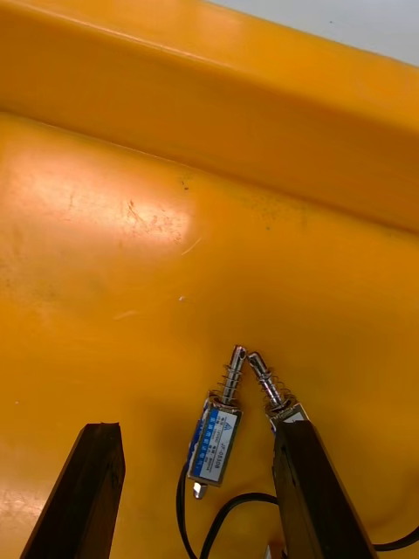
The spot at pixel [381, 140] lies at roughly 89 mm from the camera.
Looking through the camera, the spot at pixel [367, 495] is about 143 mm away.
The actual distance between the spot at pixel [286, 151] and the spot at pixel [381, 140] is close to 29 mm.
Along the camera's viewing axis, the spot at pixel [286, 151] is 109 mm out.
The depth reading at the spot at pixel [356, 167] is 107 mm.
